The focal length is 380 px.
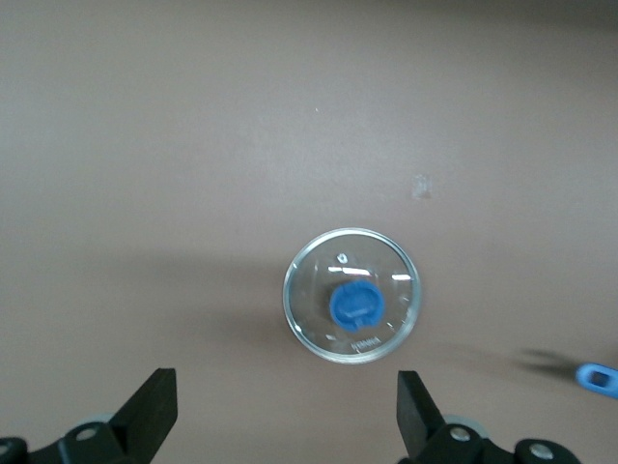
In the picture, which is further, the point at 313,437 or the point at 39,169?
the point at 313,437

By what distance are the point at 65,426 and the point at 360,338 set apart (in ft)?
1.293

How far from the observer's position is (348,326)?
0.427 m

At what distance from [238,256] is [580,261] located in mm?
442

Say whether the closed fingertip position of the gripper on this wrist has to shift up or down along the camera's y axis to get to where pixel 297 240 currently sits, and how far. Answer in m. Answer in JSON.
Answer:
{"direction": "up", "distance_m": 0.057}

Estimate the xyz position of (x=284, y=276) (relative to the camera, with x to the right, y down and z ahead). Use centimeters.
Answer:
(-3.5, 5.1, 46.9)

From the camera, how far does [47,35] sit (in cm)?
43.0

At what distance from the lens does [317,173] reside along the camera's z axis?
1.505ft

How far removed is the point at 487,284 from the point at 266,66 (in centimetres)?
38.8

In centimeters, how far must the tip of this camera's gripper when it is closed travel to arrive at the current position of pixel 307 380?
34.1

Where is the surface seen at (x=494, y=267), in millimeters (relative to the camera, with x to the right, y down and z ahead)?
(235, 40, 479)

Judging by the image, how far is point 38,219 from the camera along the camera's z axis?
449 millimetres

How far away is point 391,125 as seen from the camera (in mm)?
457

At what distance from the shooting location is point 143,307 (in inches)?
18.28

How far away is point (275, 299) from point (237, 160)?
0.580 ft

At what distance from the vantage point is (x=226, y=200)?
457 mm

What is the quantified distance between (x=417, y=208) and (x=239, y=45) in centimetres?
29.0

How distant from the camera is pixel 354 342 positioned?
480mm

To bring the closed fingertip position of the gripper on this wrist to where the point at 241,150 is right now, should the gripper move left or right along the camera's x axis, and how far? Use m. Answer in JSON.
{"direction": "left", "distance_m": 0.074}

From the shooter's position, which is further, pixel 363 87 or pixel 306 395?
pixel 306 395

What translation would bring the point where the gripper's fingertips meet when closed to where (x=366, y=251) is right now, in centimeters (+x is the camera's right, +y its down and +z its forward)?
(7.8, -4.3, 30.5)

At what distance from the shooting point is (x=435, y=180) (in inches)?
18.35

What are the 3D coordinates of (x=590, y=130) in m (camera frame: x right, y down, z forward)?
(0.352, -0.134, 0.469)

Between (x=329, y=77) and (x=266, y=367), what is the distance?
1.209ft
